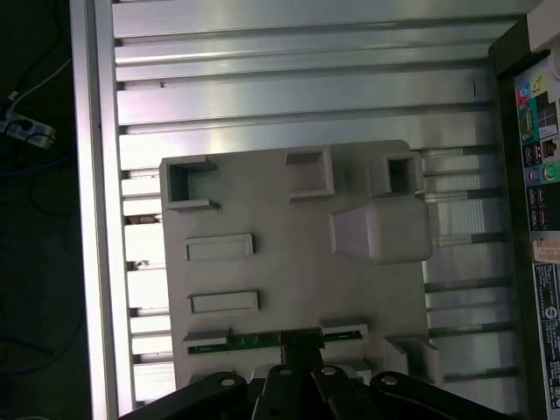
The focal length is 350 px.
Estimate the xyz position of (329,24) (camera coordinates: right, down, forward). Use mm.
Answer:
(46, -173, 311)

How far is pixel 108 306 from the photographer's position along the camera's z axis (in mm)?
300

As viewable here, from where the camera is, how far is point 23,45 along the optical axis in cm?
114.6

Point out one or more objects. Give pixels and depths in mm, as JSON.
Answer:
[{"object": "grey fixture", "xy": [289, 272], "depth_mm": 294}]

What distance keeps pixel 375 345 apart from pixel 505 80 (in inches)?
9.91

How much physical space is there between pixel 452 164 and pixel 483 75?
0.087 metres

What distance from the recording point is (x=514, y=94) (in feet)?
0.958

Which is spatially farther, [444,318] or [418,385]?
[444,318]

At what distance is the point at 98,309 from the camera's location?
29.6cm

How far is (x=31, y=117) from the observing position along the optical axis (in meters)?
1.133

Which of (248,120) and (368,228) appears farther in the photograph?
(248,120)

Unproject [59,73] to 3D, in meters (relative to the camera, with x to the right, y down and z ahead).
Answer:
(-0.732, -0.471, 1.143)

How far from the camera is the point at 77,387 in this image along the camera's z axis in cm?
110.5

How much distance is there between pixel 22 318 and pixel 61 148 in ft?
1.852

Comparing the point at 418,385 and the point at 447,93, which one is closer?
the point at 418,385

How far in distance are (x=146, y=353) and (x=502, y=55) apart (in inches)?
15.47

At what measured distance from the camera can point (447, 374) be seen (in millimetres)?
301

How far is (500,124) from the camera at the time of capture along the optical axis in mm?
293
